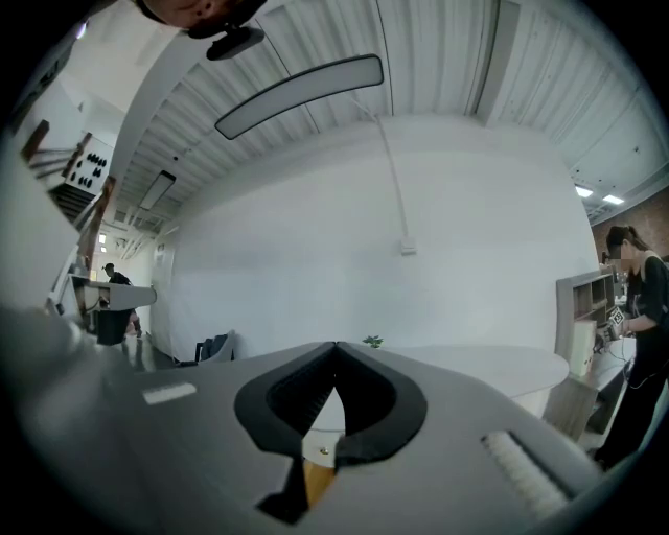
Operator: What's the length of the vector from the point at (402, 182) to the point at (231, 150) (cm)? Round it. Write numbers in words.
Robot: one hundred sixty-four centimetres
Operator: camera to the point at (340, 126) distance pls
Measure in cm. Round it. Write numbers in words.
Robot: one hundred ten centimetres
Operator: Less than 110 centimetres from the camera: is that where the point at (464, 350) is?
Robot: yes
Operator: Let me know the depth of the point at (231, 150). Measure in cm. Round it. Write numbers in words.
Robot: one hundred twenty-two centimetres
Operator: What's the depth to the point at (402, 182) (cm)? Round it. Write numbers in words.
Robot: eighty-eight centimetres
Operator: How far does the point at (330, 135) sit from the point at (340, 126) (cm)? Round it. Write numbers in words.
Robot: eleven centimetres
